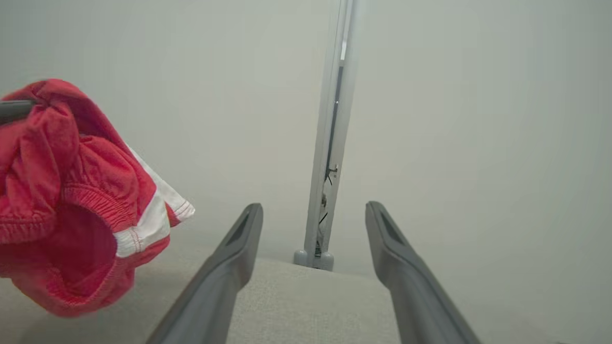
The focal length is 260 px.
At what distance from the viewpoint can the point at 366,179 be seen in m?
0.66

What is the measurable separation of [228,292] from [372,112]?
0.61 meters

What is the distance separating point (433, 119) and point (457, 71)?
0.372ft

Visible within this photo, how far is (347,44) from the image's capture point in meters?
0.61

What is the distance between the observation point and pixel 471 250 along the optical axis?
2.108 ft

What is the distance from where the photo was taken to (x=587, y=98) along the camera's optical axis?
0.53 m

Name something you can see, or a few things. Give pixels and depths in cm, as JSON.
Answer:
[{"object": "garment", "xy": [57, 198], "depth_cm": 17.9}, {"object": "table", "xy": [300, 302], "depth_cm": 33.3}]

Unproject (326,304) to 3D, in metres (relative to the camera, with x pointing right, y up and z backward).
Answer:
(0.028, -0.182, -0.336)

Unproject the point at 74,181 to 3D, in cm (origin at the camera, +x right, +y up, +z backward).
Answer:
(-17.2, -0.7, -18.8)

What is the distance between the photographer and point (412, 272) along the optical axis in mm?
69

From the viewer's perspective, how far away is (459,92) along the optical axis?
0.58m

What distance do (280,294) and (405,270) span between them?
317 mm

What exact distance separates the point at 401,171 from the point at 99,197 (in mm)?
597

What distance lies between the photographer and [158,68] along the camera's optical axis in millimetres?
673

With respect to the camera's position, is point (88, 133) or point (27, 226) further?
point (88, 133)

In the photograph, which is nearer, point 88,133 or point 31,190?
point 31,190

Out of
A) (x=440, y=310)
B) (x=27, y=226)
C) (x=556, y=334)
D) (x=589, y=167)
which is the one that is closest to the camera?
(x=440, y=310)

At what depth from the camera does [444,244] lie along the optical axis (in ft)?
2.15
